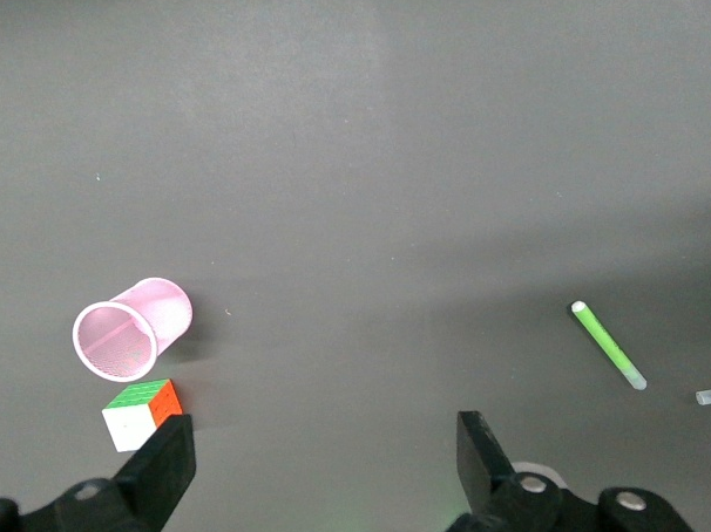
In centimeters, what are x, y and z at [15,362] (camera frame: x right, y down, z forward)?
(-45.0, 12.8, 59.5)

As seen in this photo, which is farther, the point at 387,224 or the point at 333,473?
the point at 333,473

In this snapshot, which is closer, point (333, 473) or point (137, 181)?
point (137, 181)

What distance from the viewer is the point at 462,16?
440 mm

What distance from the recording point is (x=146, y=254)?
0.537 meters

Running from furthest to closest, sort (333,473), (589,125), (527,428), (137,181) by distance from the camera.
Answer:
(333,473) > (527,428) > (137,181) > (589,125)

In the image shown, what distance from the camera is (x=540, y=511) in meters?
0.095

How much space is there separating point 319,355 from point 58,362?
0.349 meters

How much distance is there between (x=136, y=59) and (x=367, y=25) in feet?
0.802

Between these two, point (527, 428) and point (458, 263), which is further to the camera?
point (527, 428)

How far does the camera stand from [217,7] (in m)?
0.456

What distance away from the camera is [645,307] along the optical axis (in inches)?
19.80

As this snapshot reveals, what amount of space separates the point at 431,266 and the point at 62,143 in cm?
43.7

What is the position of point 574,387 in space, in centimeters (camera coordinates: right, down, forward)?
(26.1, 14.5, 53.7)

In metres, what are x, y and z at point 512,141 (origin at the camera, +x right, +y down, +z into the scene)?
(0.161, -0.129, 0.468)

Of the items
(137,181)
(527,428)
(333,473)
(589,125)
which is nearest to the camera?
(589,125)

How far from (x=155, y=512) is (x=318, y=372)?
0.444m

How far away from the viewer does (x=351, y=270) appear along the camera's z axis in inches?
20.53

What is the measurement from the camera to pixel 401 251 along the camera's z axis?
51.0cm

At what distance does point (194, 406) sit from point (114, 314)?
0.536ft

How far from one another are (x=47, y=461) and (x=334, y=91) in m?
0.641

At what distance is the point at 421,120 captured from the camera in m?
0.469

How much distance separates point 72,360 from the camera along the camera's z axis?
0.588 meters
